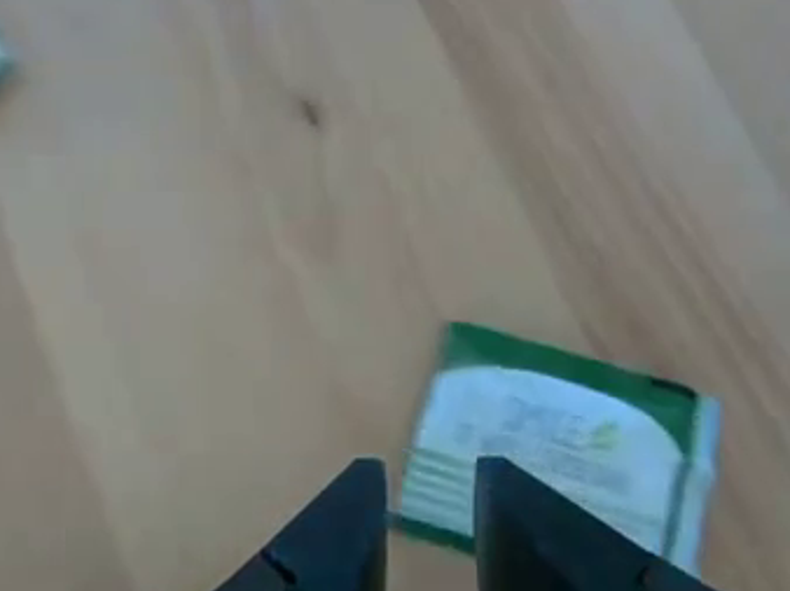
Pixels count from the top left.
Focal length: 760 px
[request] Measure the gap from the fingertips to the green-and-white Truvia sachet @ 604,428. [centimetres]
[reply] approximately 5.1 cm
